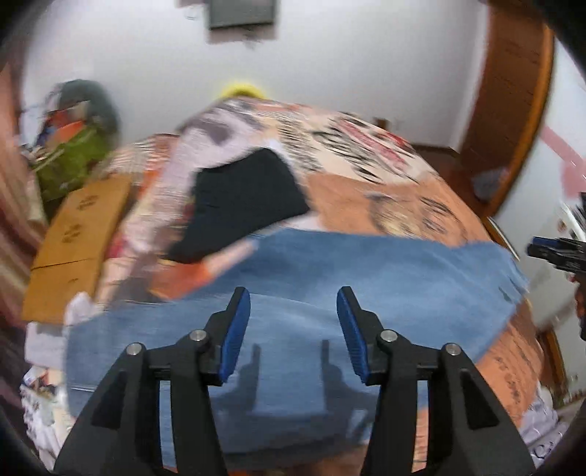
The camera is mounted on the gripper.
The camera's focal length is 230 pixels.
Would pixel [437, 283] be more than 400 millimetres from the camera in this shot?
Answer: No.
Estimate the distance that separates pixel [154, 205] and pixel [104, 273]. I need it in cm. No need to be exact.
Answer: The distance is about 23 centimetres.
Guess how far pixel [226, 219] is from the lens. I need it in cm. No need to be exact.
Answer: Depth: 36 centimetres.
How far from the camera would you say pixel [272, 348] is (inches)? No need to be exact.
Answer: 7 inches, roughly.
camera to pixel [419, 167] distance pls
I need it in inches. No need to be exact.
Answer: About 19 inches from the camera.
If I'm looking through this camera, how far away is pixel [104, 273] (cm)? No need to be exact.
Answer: Looks like 26 centimetres.
